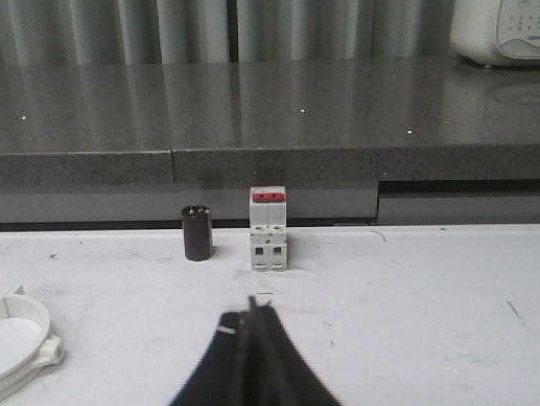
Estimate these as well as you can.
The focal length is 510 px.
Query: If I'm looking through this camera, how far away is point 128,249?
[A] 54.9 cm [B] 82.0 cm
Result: [A]
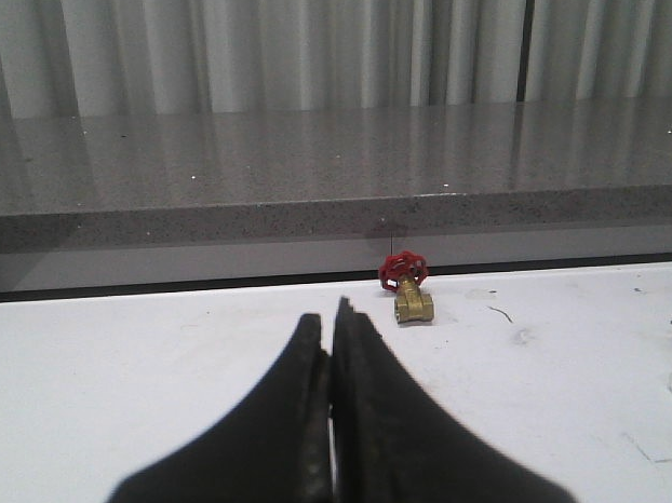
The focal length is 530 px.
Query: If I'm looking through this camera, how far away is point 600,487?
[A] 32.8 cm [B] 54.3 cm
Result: [A]
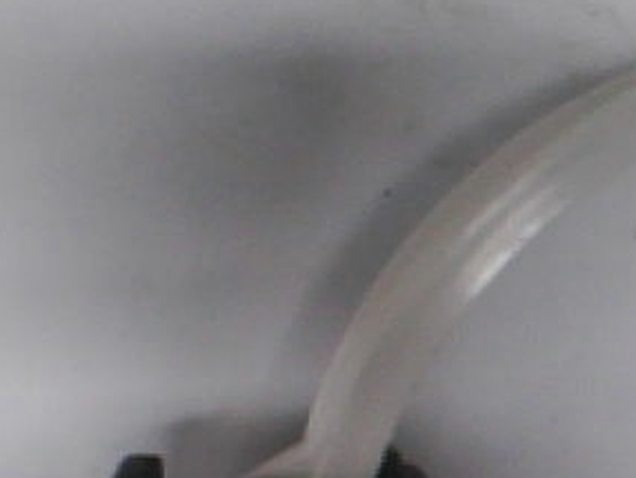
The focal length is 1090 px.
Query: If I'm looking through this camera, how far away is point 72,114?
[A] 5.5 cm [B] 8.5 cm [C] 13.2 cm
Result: [C]
